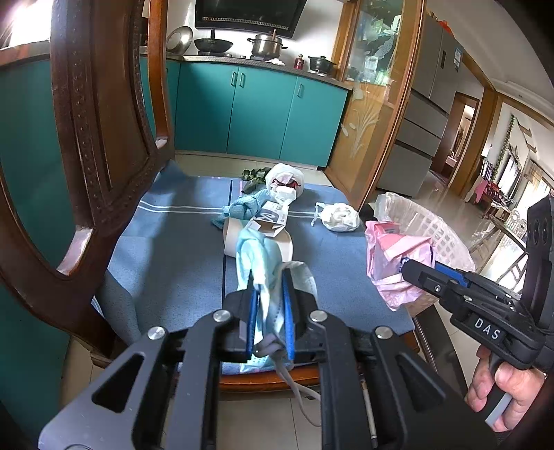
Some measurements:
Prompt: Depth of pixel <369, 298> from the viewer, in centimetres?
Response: It's about 26.5 centimetres away.

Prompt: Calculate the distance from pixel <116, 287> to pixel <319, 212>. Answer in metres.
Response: The distance is about 0.364 metres.

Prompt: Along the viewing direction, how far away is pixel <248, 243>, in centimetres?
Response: 12.5 centimetres from the camera.

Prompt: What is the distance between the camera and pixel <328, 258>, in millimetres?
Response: It's 320 millimetres away.

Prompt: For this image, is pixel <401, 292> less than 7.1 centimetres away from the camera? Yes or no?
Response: no

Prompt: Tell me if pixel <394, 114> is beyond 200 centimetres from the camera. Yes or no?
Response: no

